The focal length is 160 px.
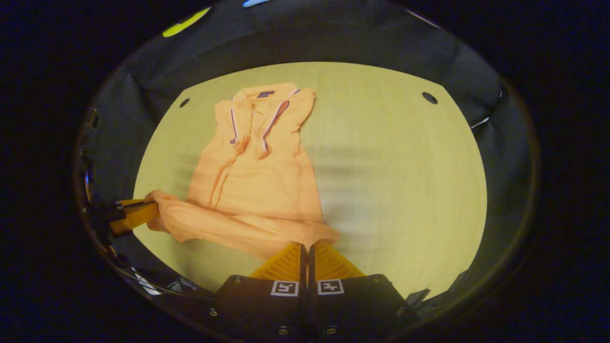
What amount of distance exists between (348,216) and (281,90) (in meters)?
0.355

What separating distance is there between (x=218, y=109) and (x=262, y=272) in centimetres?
42.2

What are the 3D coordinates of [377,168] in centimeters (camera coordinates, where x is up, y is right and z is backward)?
(1.3, 12.0, -23.7)

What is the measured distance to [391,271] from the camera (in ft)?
0.560

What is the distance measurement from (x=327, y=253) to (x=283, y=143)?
0.218m

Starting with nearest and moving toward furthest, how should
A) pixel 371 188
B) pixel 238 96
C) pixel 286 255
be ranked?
pixel 286 255
pixel 371 188
pixel 238 96

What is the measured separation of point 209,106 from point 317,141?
38.0 centimetres

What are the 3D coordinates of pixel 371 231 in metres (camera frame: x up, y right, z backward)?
(-0.097, 0.099, -0.202)

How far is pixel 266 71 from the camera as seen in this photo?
396 millimetres

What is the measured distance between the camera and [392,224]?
0.200m

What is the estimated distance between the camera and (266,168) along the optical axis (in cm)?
25.7

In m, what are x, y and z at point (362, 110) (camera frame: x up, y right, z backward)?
(0.159, 0.123, -0.286)

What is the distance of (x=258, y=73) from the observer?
0.398 m

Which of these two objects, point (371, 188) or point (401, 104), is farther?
point (401, 104)

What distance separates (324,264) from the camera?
0.094 meters

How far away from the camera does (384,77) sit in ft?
1.056

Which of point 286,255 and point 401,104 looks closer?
point 286,255

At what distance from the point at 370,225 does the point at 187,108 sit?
0.690m

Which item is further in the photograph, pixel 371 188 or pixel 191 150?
pixel 191 150

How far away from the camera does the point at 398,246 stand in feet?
0.609

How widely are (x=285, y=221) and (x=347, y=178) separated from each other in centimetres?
12.2

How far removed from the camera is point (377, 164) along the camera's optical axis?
240mm

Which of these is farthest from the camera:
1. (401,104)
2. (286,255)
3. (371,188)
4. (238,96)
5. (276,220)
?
(238,96)
